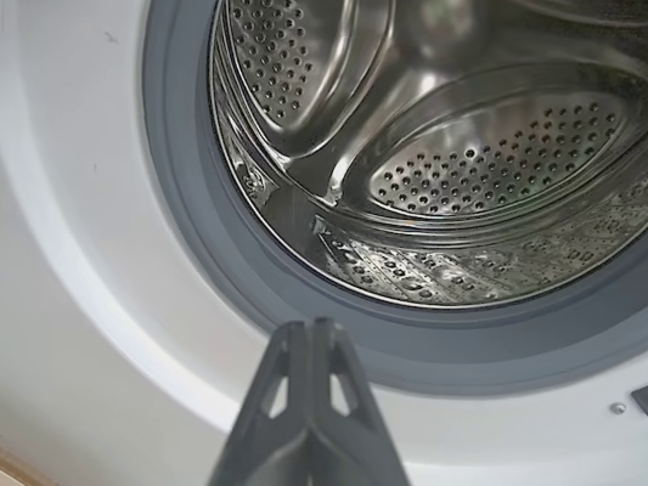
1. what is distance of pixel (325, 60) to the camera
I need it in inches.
27 in
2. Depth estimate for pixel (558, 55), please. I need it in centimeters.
66 cm
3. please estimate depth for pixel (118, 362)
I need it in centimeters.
41 cm
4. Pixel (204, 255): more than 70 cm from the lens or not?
no
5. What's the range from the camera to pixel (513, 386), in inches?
15 in
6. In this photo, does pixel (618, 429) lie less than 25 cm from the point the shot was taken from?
no
